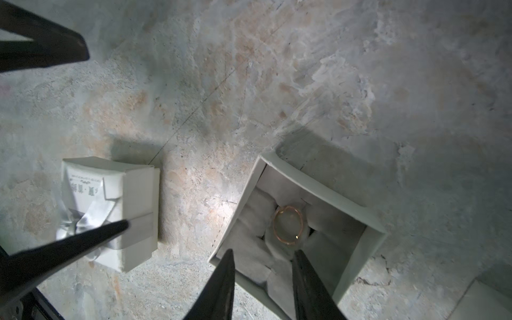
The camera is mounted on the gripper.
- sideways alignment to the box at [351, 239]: 5.1 cm to the right
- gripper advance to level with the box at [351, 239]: 1.1 cm
